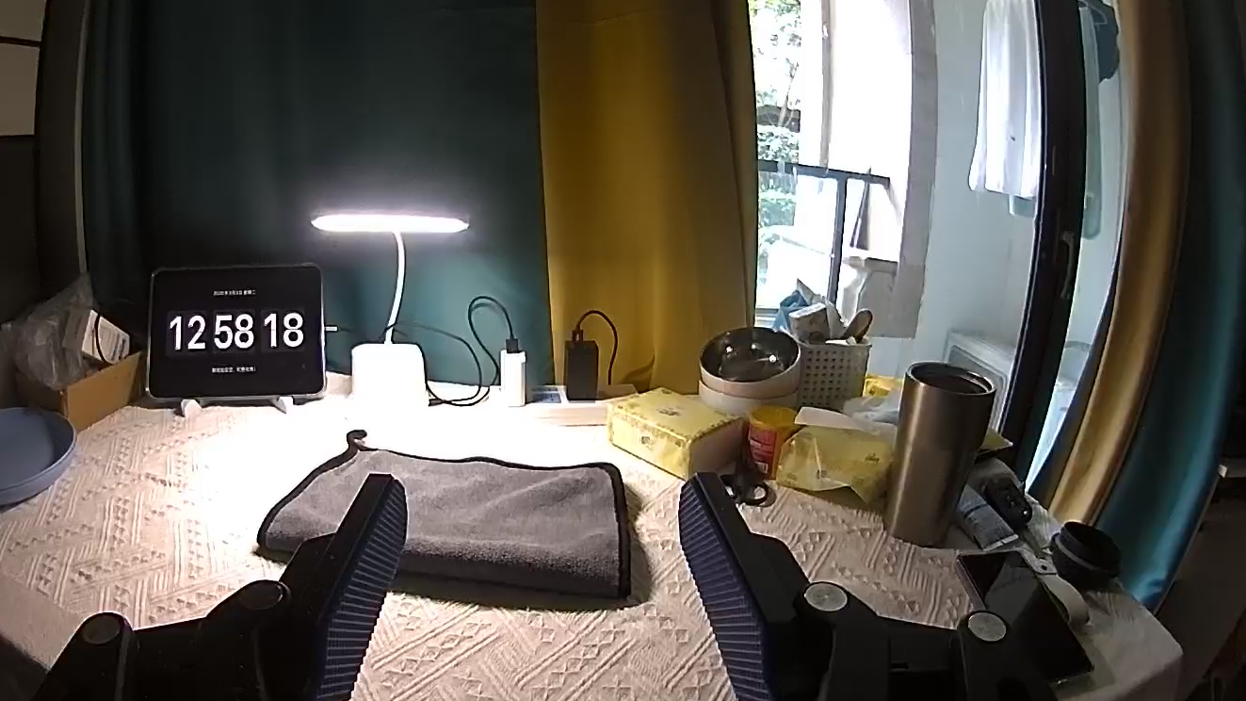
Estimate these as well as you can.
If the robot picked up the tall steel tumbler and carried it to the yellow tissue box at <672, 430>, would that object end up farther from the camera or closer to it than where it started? farther
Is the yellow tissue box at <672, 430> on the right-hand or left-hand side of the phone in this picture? left
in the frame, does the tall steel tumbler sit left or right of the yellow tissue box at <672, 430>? right
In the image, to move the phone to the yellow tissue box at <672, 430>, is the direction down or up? up
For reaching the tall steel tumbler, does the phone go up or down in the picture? up
